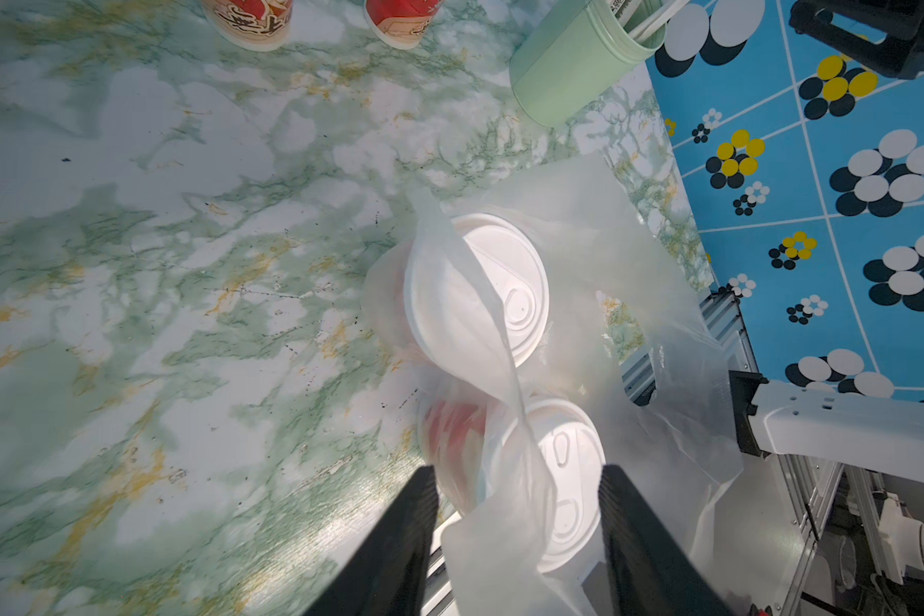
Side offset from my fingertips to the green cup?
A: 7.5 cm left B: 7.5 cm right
B
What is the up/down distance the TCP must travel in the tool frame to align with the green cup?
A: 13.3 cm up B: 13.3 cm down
A
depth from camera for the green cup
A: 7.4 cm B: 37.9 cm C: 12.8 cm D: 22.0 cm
B
